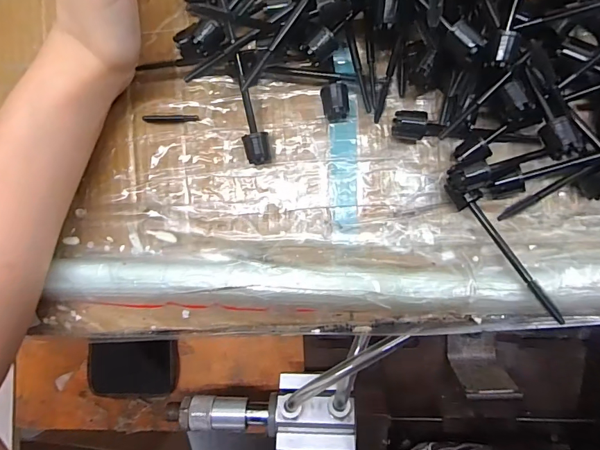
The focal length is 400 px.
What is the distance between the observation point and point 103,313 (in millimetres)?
240

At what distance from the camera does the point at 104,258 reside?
0.759 feet

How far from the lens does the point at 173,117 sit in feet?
0.792

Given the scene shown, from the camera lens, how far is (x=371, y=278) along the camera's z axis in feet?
0.687

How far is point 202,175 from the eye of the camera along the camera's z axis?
0.239m

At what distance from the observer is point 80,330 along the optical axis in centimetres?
24.4

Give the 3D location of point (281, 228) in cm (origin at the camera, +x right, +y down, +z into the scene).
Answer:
(-1.1, 0.2, 23.2)

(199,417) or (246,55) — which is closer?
(246,55)

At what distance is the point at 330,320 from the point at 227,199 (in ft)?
0.300

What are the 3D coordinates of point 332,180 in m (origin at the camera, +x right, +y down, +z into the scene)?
(0.018, -0.025, 0.230)

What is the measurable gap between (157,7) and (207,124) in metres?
0.079

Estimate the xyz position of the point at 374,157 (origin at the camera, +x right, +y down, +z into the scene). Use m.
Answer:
(0.042, -0.038, 0.231)

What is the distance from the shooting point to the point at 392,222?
22.5 cm

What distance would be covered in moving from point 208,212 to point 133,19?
10.2 cm

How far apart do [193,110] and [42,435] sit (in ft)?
2.807

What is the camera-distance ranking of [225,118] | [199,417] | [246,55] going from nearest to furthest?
[246,55] → [225,118] → [199,417]

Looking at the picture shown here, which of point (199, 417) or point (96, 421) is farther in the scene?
point (96, 421)

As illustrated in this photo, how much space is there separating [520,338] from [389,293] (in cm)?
15.4

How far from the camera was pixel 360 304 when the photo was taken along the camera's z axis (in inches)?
8.27

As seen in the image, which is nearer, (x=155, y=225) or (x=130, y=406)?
(x=155, y=225)

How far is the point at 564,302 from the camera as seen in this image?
0.658 ft

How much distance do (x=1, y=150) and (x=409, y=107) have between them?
0.684 ft

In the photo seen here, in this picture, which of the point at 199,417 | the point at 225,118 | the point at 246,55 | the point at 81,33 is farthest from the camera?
the point at 199,417
